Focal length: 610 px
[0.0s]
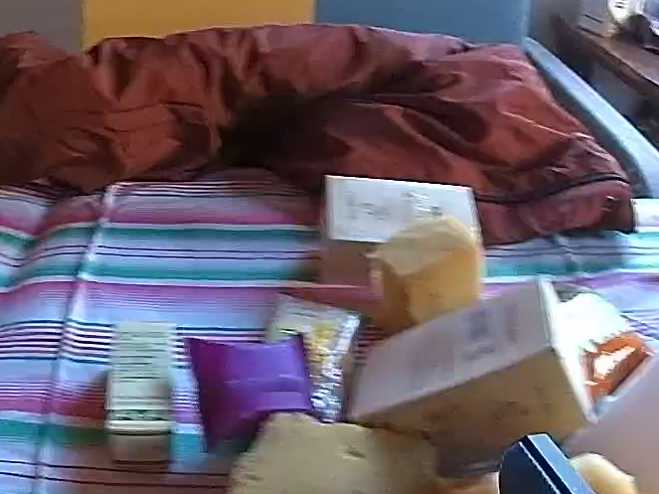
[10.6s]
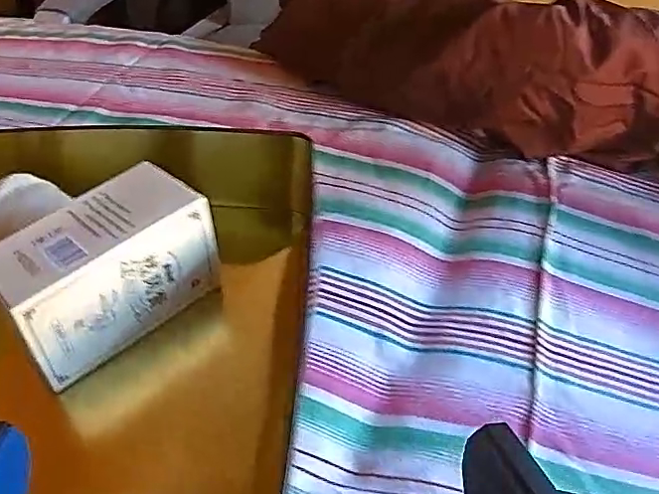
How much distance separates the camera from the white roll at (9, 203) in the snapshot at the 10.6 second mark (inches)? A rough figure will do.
roughly 12 inches
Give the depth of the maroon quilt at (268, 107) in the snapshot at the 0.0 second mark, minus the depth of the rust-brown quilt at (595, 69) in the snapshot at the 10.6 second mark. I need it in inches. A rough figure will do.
6 inches
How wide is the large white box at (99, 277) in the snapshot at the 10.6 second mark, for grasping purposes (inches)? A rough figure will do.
roughly 4 inches
